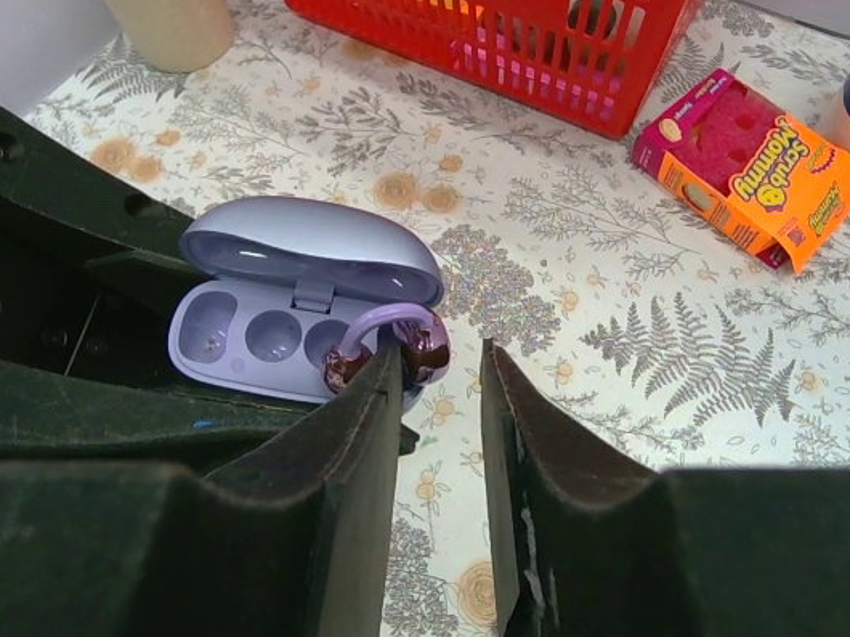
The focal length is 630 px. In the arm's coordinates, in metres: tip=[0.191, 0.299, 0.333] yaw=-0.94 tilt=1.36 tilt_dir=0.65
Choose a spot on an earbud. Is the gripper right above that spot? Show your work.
Earbud: at (422, 336)
Going straight down, the gripper lands at: (482, 524)
Gap right in the picture ≈ -0.004 m
Gap up in the picture ≈ 0.006 m
Picture right, in the arm's axes = (cos(yaw), sin(yaw)) = (cos(-0.94), sin(-0.94)) = (0.590, -0.808)
Picture up, in the arm's axes = (-sin(yaw), cos(yaw)) = (0.808, 0.590)
Move = gap right × picture right + gap up × picture up = -0.004 × (0.590, -0.808) + 0.006 × (0.808, 0.590) = (0.002, 0.007) m
Goal = tip + move = (0.191, 0.299) + (0.002, 0.007) = (0.193, 0.306) m
Distance to move = √(0.002² + 0.007²) = 0.007 m
Lined up (within 0.02 m)? 0.007 < 0.02, so yes
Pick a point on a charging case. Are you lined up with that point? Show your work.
Charging case: at (297, 265)
Going straight down, the gripper lands at: (482, 524)
Gap right in the picture ≈ -0.034 m
Gap up in the picture ≈ 0.021 m
Picture right, in the arm's axes = (cos(yaw), sin(yaw)) = (cos(-0.94), sin(-0.94)) = (0.590, -0.808)
Picture up, in the arm's axes = (-sin(yaw), cos(yaw)) = (0.808, 0.590)
Move = gap right × picture right + gap up × picture up = -0.034 × (0.590, -0.808) + 0.021 × (0.808, 0.590) = (-0.003, 0.040) m
Goal = tip + move = (0.191, 0.299) + (-0.003, 0.040) = (0.188, 0.339) m
Distance to move = √((-0.003)² + 0.040²) = 0.040 m
Lined up (within 0.02 m)? 0.040 ≥ 0.02, so no
